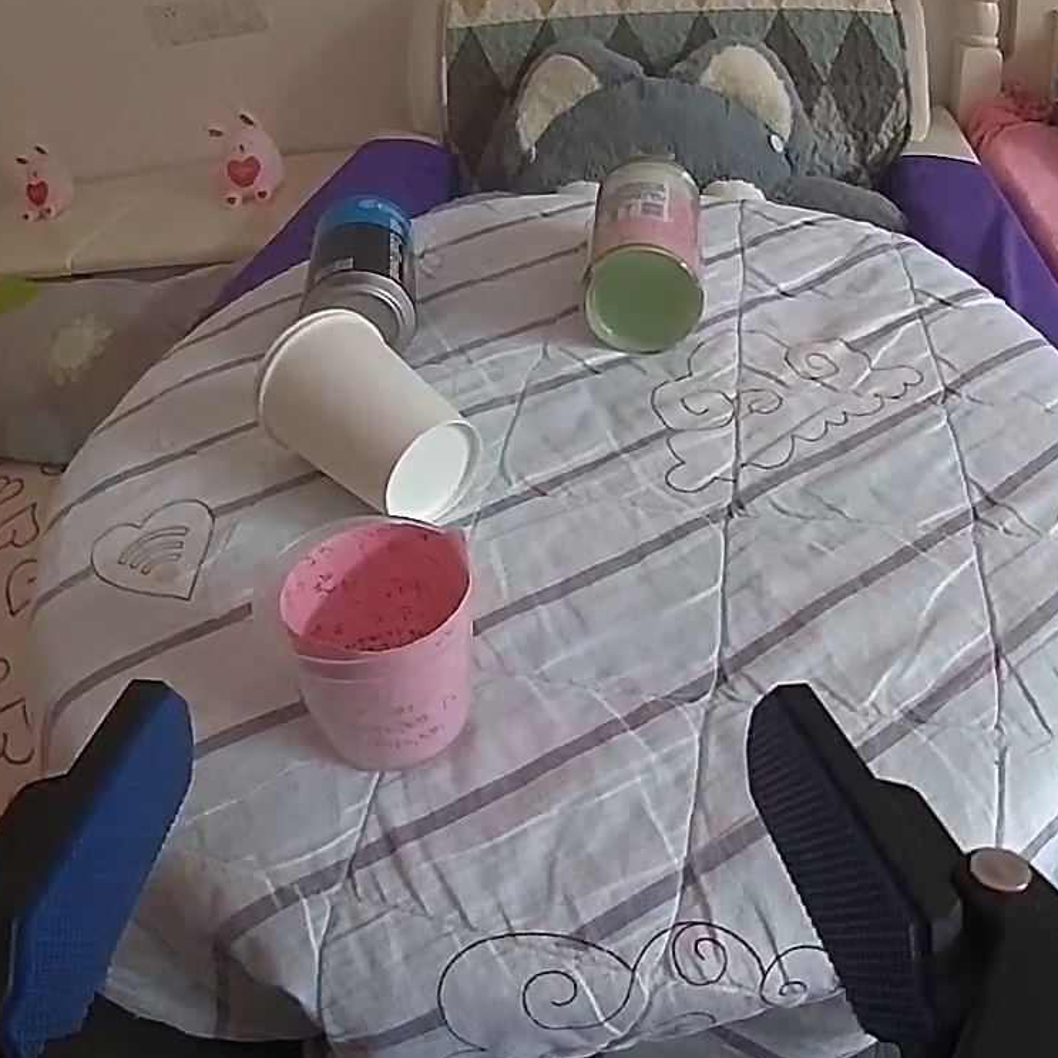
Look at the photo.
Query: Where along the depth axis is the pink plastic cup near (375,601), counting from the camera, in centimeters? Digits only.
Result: 27.6
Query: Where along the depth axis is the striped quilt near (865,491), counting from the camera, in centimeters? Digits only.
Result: 35.2
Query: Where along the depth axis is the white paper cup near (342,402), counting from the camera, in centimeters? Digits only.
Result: 37.1
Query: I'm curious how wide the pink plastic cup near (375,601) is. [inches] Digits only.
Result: 2.1
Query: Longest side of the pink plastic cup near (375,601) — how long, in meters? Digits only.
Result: 0.082
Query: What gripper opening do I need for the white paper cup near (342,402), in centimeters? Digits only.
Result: 5.8
